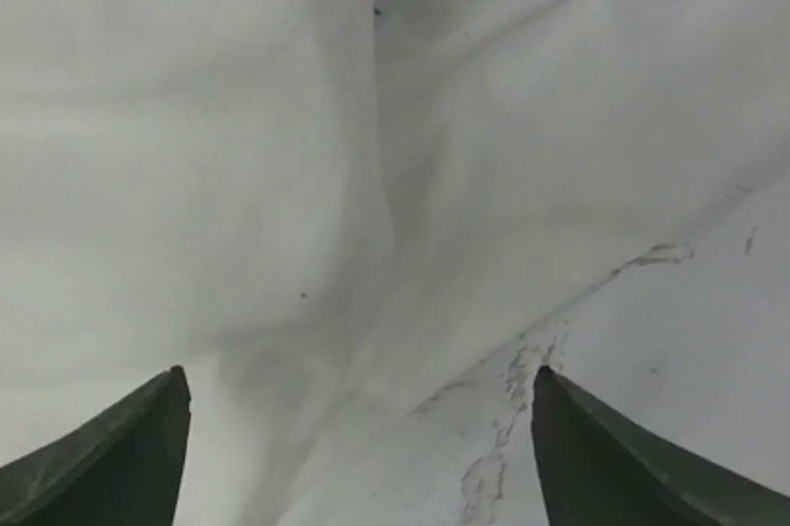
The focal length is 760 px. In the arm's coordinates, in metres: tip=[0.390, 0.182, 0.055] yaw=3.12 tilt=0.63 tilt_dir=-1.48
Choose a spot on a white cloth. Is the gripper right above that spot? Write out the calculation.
White cloth: at (91, 139)
Going straight down, the gripper lands at: (372, 334)
Error right in the picture ≈ -0.058 m
Error up in the picture ≈ 0.049 m
Picture right, in the arm's axes = (cos(yaw), sin(yaw)) = (cos(3.12), sin(3.12)) = (-1.000, 0.022)
Picture up, in the arm's axes = (-sin(yaw), cos(yaw)) = (-0.022, -1.000)
Move = error right × picture right + error up × picture up = -0.058 × (-1.000, 0.022) + 0.049 × (-0.022, -1.000) = (0.057, -0.050) m
Target = tip + move = (0.390, 0.182) + (0.057, -0.050) = (0.447, 0.132) m
Length of the move = √(0.057² + (-0.050)²) = 0.076 m
Lined up (within 0.02 m)? 0.076 ≥ 0.02, so no
